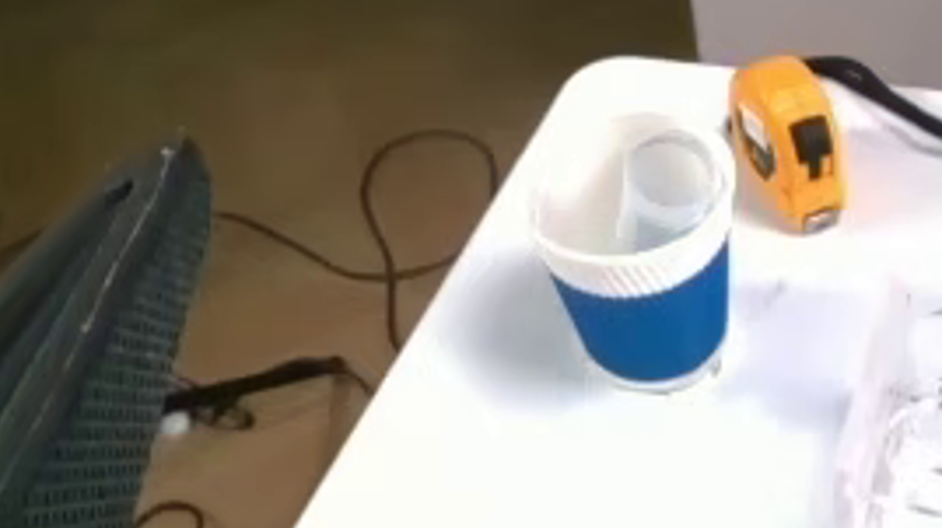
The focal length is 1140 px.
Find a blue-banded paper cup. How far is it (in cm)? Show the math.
Location: (635, 187)
Edge pixels: (633, 117), (633, 386)
Span in pixels = 386 − 117 = 269 px
Actual span ≈ 10.3 cm
Distance = focal length × actual span / span in pixels = 1140 × 10.3 / 269 = 43.7 cm
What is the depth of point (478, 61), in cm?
188.7
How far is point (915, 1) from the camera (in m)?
1.261
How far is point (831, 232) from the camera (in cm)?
48.2
